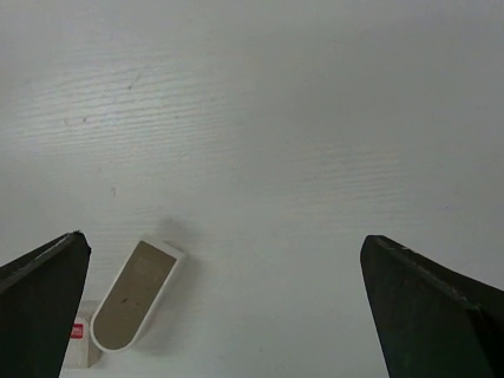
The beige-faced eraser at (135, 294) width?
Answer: ~2.7 cm
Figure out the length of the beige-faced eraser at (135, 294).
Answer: ~6.5 cm
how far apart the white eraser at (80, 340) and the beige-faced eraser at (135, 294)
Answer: ~5.1 cm
